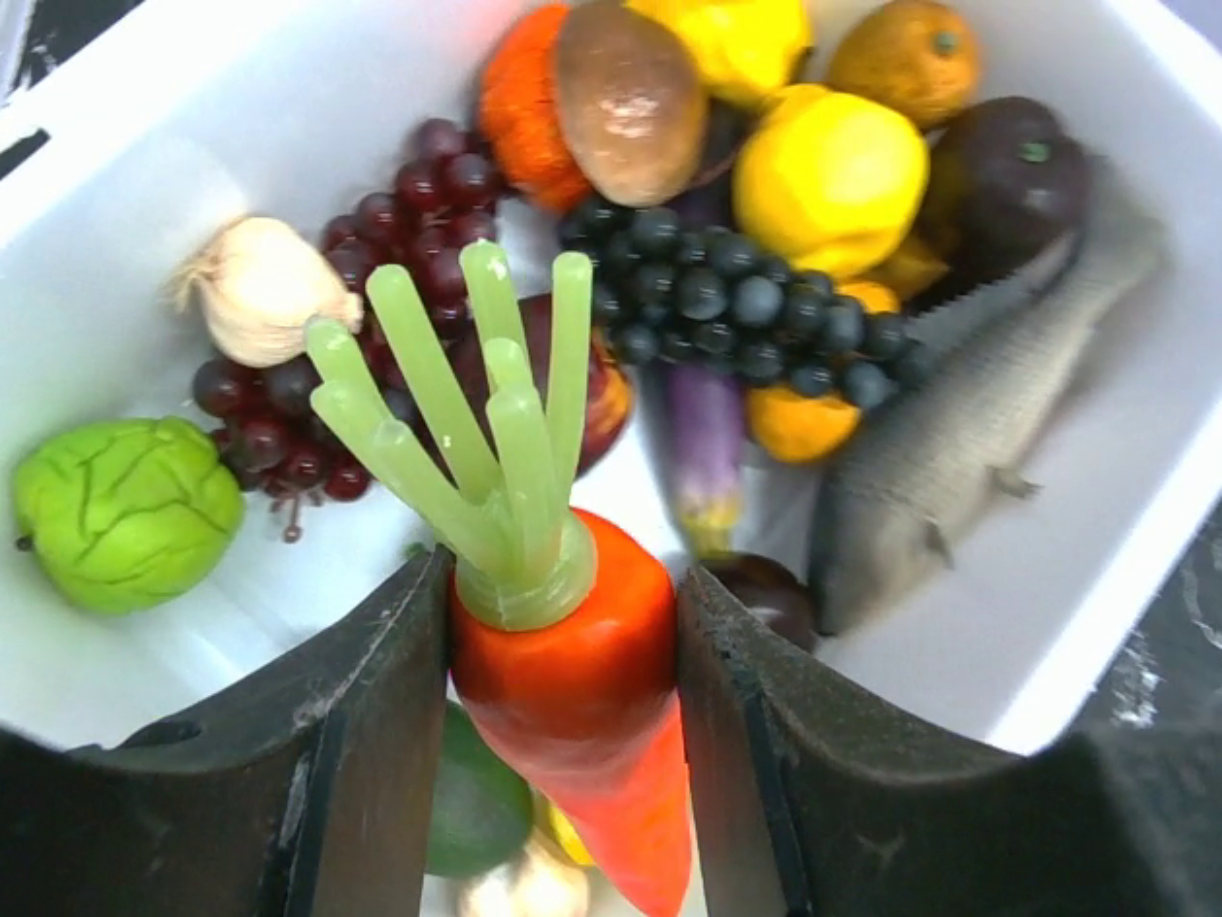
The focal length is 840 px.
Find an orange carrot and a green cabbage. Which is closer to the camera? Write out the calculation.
Orange carrot: at (570, 669), depth: about 13.0 cm
Green cabbage: at (123, 509), depth: about 26.5 cm
Depths: 13.0 < 26.5
Answer: orange carrot
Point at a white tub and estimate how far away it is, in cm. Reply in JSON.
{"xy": [1164, 115], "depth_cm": 29.7}
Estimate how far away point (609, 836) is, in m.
0.178
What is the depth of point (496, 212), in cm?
35.6
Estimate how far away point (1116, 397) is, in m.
0.322
